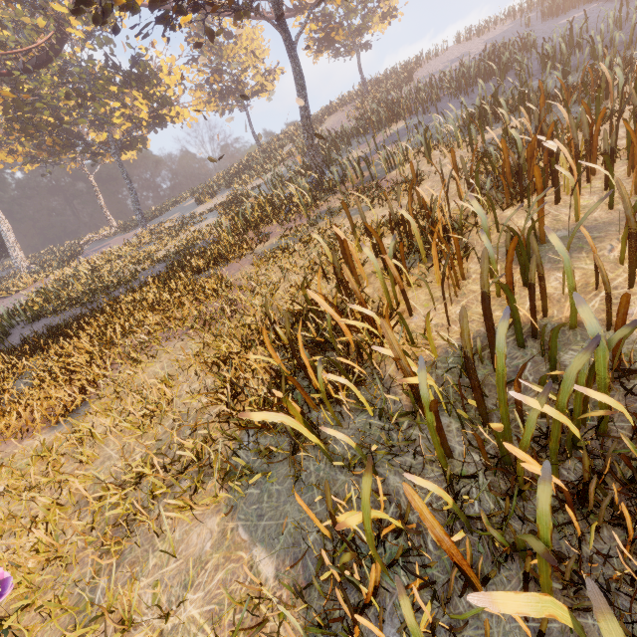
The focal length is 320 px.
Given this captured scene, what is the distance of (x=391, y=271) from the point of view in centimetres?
399

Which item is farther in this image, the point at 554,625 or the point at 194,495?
the point at 194,495

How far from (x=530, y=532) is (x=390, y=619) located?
105 cm

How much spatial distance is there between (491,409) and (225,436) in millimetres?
3053

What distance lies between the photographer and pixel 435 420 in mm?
2281

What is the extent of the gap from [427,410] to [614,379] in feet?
5.18

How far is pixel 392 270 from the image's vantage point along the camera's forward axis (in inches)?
157

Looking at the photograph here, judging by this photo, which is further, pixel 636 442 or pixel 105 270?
pixel 105 270

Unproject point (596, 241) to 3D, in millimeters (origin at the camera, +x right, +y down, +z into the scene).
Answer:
(3514, -974, 4023)

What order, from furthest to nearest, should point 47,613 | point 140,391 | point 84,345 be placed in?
point 84,345
point 140,391
point 47,613

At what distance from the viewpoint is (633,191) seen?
15.0 ft

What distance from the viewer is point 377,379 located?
3178mm

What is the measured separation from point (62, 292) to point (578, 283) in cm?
1990

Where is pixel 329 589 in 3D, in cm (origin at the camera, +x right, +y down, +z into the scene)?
(8, 189, 222)

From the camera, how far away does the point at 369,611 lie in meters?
2.09

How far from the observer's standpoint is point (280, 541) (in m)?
2.71

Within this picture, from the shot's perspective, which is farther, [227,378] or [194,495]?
[227,378]

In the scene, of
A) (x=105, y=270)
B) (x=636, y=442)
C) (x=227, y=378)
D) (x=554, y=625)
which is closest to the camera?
(x=554, y=625)

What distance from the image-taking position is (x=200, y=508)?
10.6 feet

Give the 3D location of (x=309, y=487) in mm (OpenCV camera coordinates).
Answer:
(-89, 1580, 2982)

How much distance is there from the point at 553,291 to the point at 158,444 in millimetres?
5424

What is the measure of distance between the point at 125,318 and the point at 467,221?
339 inches
